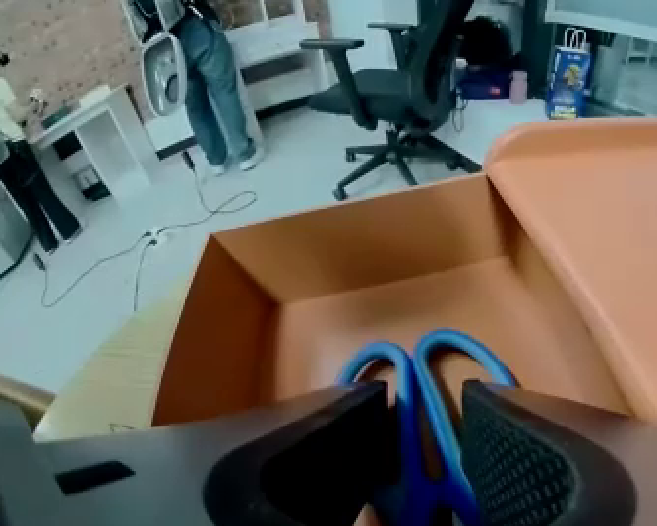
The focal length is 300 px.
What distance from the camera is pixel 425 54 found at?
0.848 m

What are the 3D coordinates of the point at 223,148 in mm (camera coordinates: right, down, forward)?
(-725, -731, 1963)

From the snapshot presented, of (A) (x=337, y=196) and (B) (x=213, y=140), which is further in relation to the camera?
(B) (x=213, y=140)

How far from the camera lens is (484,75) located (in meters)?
1.067

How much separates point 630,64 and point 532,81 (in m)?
0.452

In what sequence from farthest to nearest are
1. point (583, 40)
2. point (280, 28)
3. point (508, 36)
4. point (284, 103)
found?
point (284, 103)
point (280, 28)
point (508, 36)
point (583, 40)

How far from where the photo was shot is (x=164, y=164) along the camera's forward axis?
2.517 meters

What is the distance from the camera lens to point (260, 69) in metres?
2.369

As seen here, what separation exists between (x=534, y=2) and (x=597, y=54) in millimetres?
354

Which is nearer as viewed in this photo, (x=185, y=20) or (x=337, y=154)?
(x=185, y=20)

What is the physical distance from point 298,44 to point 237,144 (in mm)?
869

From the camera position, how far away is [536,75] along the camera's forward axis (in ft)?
3.109

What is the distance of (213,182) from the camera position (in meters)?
2.013

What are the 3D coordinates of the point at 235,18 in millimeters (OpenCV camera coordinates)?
(-864, -1841, 1989)

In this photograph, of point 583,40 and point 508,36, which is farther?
point 508,36

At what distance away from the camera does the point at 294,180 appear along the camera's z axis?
175.0 centimetres

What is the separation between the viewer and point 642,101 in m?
0.668

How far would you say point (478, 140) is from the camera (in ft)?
3.867

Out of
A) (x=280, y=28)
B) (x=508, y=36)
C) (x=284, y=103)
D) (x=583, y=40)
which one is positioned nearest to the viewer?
(x=583, y=40)

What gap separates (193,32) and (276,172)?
2.996 ft

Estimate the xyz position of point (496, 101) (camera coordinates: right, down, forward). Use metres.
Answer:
(0.722, -0.744, 1.080)

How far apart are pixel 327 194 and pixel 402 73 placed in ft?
2.348

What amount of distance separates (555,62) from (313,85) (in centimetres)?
222.5
